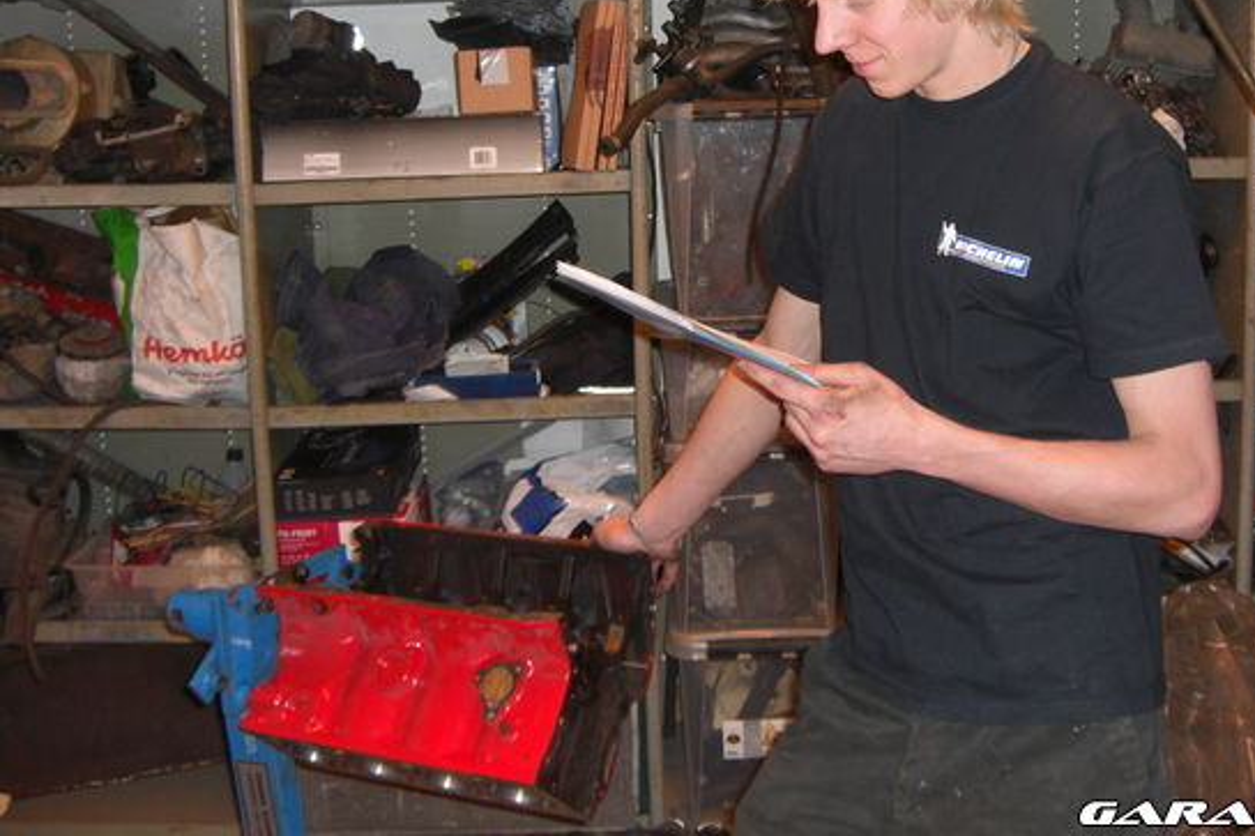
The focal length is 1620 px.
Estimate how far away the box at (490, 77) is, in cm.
311.2
